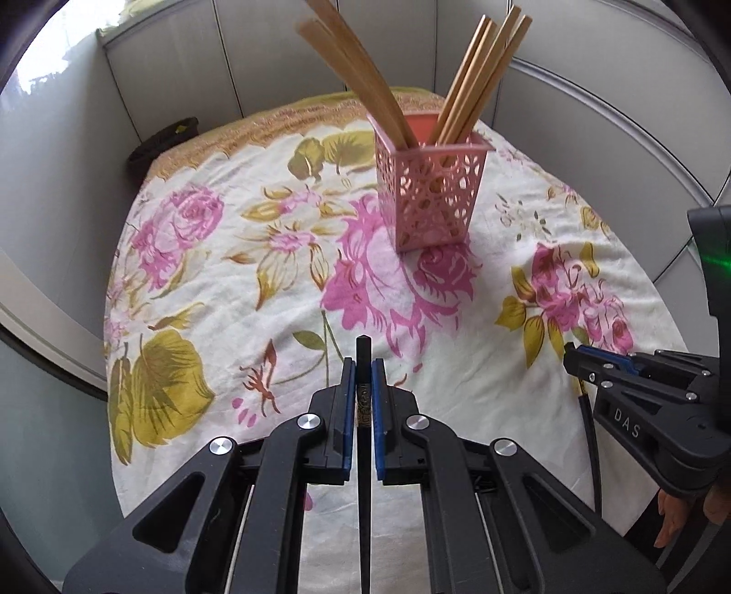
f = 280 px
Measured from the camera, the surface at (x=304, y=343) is two hundred three millimetres away.
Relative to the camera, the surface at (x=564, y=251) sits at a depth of two hundred thirty-two millimetres.
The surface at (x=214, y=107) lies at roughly seven hundred twenty-six millimetres from the camera.
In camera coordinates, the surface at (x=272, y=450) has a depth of sixty-six millimetres.
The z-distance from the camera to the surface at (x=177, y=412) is one hundred seventy millimetres.
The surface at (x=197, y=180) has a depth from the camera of three hundred thirty-four millimetres.
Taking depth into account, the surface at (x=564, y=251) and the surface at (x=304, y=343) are two hundred sixty-one millimetres apart.
